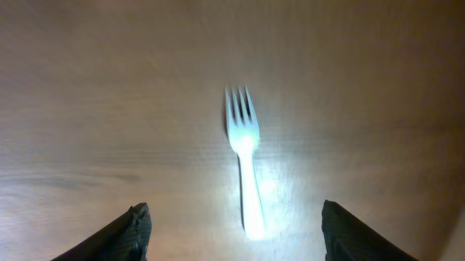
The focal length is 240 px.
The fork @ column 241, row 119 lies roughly 4.5 inches from the fingertips.
